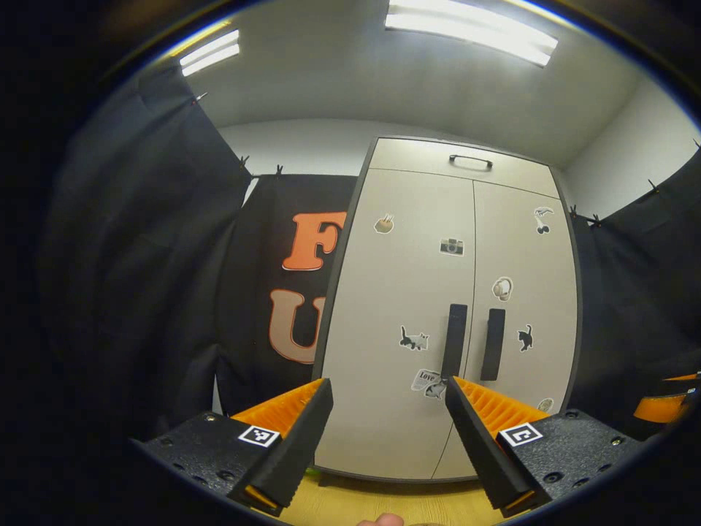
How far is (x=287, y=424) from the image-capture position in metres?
0.084

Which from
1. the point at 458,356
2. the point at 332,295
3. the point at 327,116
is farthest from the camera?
the point at 327,116

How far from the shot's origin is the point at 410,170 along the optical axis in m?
0.517

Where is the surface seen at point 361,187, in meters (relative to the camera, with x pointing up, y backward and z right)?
(0.198, -0.515, 0.020)

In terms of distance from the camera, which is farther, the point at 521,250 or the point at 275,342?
the point at 275,342

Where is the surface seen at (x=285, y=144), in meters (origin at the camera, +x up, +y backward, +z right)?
(1.201, -1.811, -0.629)

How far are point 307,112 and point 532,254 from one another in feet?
7.853

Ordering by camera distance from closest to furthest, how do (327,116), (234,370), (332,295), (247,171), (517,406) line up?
(517,406)
(332,295)
(234,370)
(247,171)
(327,116)

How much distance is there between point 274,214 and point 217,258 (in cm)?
37.1

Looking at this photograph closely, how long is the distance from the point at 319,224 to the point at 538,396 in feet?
3.402

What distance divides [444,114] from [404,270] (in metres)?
2.013

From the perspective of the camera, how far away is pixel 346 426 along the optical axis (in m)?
0.331

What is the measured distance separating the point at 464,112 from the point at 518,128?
0.536m

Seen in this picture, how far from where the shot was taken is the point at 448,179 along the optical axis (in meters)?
0.486

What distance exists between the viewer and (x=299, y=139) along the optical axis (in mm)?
1802

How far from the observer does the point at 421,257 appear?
42.1 cm

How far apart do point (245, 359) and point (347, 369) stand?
2.418 ft

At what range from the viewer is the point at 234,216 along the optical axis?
1051 millimetres

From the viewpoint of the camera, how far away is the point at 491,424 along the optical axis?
0.217 feet

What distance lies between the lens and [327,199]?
42.71 inches

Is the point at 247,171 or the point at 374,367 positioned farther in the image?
the point at 247,171

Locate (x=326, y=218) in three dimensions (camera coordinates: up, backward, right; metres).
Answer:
(0.227, -1.045, -0.115)

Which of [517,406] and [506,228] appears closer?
[517,406]
